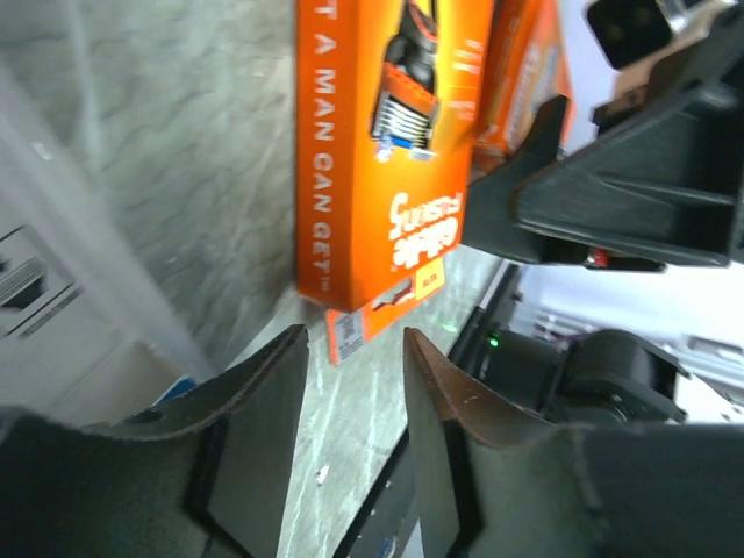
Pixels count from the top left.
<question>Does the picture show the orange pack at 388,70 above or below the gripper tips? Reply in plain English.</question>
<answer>In the picture, the orange pack at 388,70 is above the gripper tips.</answer>
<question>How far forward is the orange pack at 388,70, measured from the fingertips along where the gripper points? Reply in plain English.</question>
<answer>Along the gripper's pointing direction, the orange pack at 388,70 lies ahead of the fingertips by 2.3in.</answer>
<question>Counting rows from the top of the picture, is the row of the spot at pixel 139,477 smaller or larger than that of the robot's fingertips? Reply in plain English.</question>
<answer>The row number is larger for the spot at pixel 139,477.</answer>
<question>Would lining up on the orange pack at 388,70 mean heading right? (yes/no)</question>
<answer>yes</answer>
